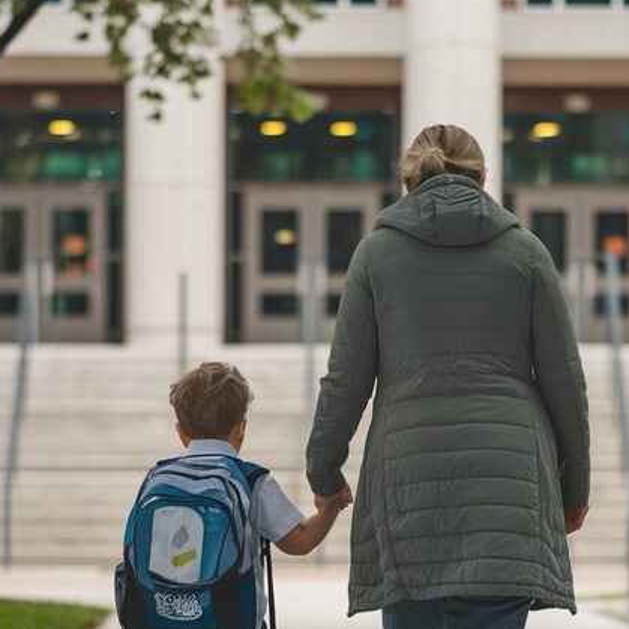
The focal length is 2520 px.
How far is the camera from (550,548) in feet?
19.9

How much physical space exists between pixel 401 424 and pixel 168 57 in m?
12.2

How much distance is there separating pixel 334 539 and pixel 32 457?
4.02m

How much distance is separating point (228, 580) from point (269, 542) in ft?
0.62

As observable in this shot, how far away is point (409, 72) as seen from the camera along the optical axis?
34435 millimetres

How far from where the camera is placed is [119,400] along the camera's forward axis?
2854cm

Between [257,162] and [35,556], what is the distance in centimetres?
1409

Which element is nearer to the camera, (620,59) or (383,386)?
(383,386)

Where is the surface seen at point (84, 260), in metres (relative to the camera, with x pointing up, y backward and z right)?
(0.79, -37.06, -3.37)

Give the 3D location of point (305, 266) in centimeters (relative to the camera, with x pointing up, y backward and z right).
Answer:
(55, -2913, -10)

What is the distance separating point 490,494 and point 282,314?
31148 millimetres

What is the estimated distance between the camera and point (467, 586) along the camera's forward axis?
597cm

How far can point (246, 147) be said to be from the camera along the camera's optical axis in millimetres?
37575

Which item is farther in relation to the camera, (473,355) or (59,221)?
(59,221)

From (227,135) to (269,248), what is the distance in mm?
1770

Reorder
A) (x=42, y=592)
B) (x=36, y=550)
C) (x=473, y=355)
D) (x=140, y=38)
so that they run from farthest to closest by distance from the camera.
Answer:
(x=140, y=38)
(x=36, y=550)
(x=42, y=592)
(x=473, y=355)

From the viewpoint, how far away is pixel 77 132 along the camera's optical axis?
37.2m

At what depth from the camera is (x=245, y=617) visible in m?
6.08

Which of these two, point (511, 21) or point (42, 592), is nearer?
point (42, 592)

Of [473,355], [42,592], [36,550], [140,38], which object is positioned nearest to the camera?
[473,355]

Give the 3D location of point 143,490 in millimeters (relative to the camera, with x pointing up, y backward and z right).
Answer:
(-422, -6042, -411)

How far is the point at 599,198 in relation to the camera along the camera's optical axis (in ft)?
122

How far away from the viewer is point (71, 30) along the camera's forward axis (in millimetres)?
34786
